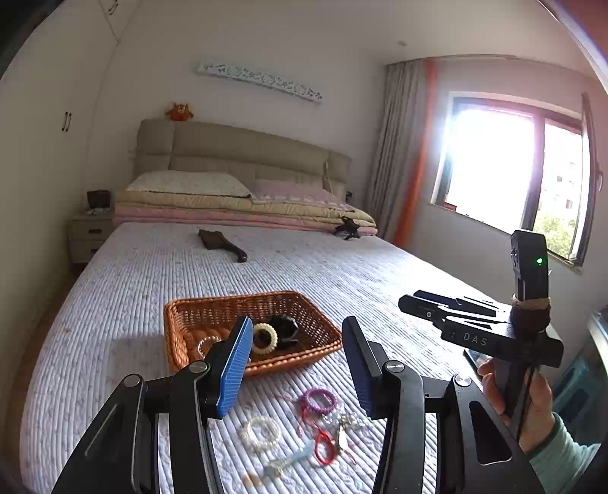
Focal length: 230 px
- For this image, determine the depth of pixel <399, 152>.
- 202.7 centimetres
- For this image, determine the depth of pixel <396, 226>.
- 216.6 centimetres
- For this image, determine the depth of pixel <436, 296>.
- 22.7 centimetres
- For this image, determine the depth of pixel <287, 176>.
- 182.7 centimetres
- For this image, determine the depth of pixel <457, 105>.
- 154.7 centimetres
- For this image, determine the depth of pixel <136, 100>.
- 115.7 centimetres
